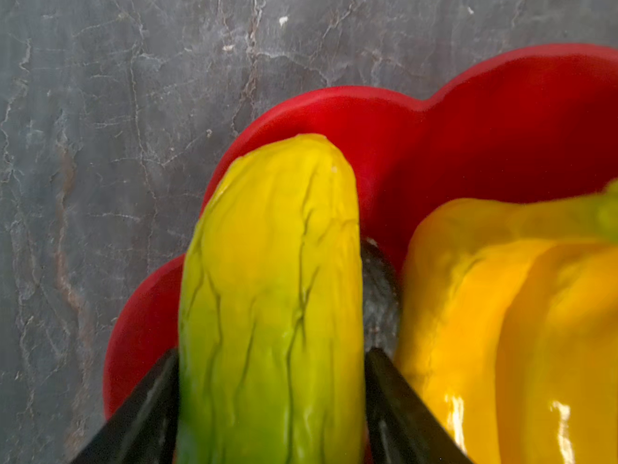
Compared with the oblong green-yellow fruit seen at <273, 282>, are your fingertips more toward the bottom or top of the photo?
bottom
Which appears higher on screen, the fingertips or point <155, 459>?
the fingertips
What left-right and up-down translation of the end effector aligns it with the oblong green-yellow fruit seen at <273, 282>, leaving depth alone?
right: 0.1 in, up: 1.5 in
